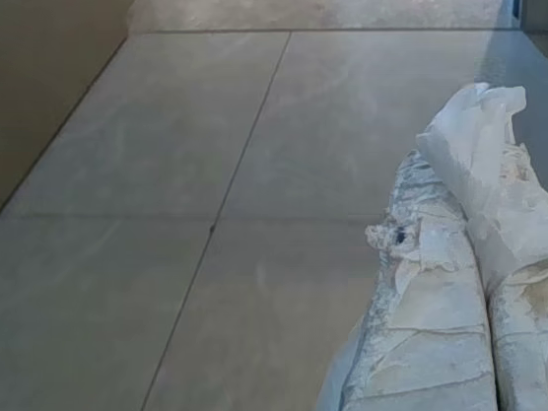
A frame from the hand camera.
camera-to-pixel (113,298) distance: 1.06 m
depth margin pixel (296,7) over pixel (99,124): 0.22 m
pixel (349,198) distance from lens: 1.10 m
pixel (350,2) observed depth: 1.60 m
